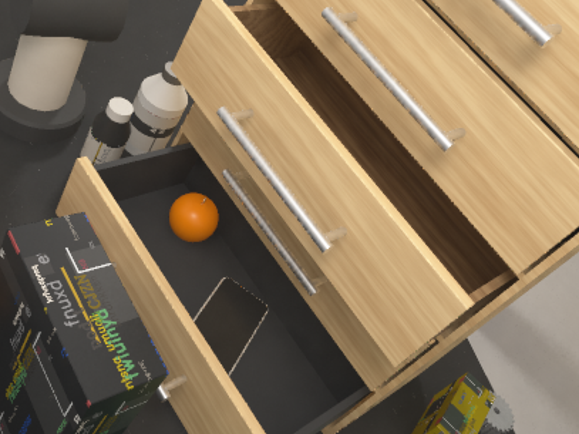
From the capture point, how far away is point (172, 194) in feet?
3.021

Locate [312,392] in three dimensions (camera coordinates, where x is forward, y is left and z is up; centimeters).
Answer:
(83.7, -2.6, -20.2)

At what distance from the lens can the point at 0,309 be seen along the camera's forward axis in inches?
22.57

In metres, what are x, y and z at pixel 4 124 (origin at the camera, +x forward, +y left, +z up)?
(0.848, 0.352, 0.114)

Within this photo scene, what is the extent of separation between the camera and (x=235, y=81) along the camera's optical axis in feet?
2.168

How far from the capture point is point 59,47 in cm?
79.4

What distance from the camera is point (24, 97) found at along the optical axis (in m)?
0.849

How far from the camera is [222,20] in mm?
652

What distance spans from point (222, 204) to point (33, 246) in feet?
1.267

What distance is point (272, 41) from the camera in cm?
78.7

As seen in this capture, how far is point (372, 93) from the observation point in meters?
0.638

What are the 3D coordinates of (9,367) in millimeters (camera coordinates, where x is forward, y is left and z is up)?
(584, 234, -126)

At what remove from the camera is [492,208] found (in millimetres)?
588
